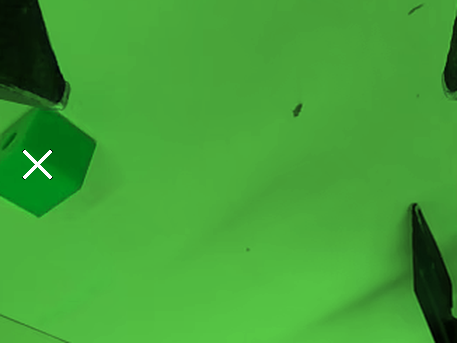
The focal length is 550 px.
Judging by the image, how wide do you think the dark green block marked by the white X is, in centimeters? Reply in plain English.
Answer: That'd be about 4.0 cm.
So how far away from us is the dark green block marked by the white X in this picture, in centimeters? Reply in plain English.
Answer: That's 21.5 cm.
